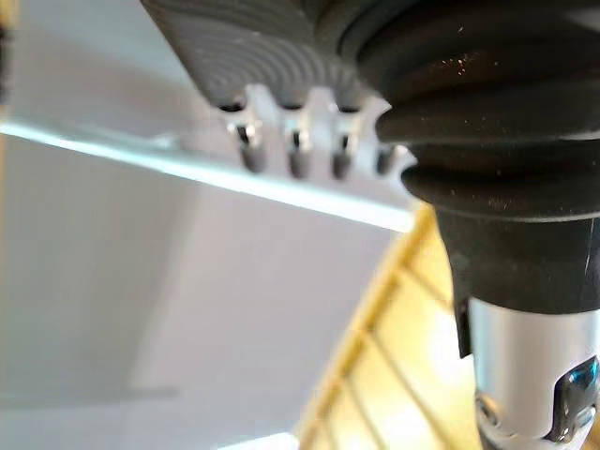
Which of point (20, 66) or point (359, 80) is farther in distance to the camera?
point (20, 66)

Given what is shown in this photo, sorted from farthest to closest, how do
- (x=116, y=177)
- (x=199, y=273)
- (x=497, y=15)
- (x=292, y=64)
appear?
(x=199, y=273)
(x=116, y=177)
(x=292, y=64)
(x=497, y=15)

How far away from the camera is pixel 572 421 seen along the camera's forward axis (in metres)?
0.064

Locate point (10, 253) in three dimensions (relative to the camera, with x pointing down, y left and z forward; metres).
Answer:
(0.044, 0.656, 0.619)

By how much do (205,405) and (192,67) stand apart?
1285mm

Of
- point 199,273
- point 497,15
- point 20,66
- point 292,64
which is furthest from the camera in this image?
point 199,273

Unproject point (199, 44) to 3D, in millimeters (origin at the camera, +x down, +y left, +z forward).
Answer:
(-43, 25, 66)

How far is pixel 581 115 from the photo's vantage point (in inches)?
1.53

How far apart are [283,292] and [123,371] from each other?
54.2 cm

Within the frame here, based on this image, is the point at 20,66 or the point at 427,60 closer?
the point at 427,60

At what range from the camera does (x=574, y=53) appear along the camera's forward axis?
3.8 centimetres

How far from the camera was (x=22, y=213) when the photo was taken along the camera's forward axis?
59.3 cm

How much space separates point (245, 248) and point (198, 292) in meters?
0.190

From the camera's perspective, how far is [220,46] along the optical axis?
6.6 cm

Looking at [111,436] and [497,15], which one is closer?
[497,15]

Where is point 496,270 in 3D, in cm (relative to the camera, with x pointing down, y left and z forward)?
(0.8, -3.9, 5.9)

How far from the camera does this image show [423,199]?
0.206 feet

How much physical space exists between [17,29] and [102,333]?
708mm

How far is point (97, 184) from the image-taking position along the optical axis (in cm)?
62.1

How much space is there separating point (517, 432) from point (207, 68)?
0.118m

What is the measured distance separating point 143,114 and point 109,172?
0.479 feet

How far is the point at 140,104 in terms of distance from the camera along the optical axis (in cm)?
59.0

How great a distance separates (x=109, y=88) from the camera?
1.829ft
